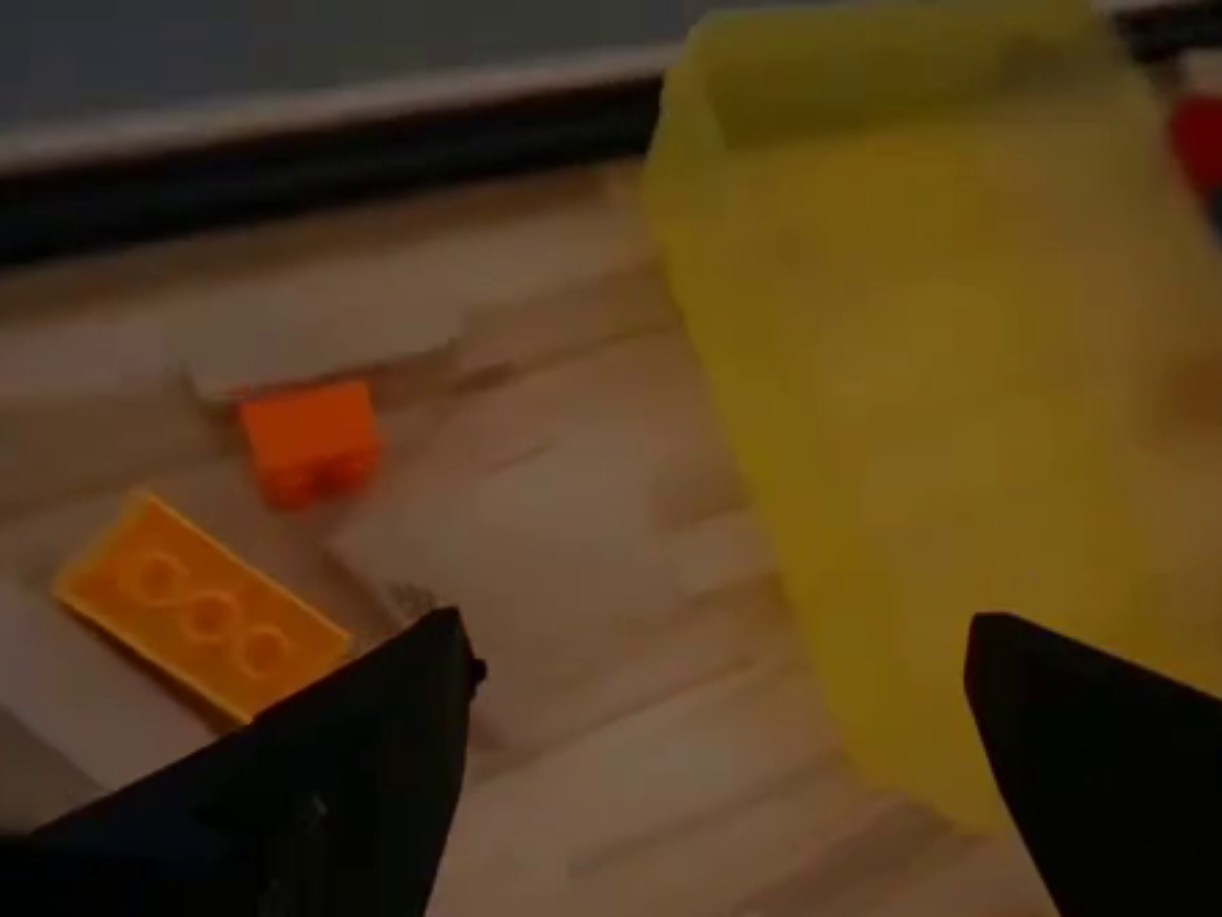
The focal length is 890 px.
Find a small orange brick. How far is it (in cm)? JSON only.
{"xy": [306, 437], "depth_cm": 23.0}
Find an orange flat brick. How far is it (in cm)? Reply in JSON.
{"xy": [201, 602], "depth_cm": 22.3}
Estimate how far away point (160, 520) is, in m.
0.22
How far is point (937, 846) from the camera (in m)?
0.31
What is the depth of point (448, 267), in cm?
28.6
